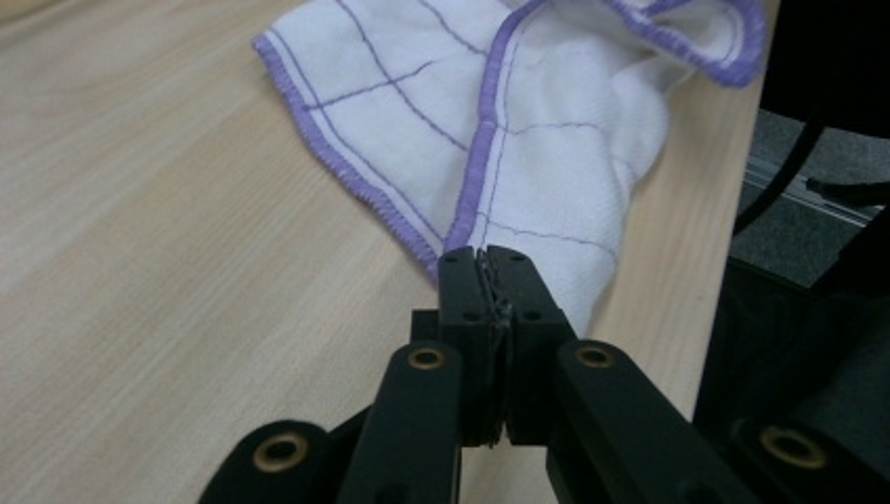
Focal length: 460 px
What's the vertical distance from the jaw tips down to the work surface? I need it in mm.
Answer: 31
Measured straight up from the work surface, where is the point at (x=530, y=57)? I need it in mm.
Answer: 16
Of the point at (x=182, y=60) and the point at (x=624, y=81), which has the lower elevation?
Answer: point at (x=182, y=60)
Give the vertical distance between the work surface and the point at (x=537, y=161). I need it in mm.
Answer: 16
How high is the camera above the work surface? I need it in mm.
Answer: 128
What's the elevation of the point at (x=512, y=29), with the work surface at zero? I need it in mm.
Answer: 18
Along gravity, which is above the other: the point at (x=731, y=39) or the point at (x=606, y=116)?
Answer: point at (x=731, y=39)
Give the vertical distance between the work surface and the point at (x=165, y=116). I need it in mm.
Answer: 0
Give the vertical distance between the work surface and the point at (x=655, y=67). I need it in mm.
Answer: 24
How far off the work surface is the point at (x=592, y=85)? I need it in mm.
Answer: 24
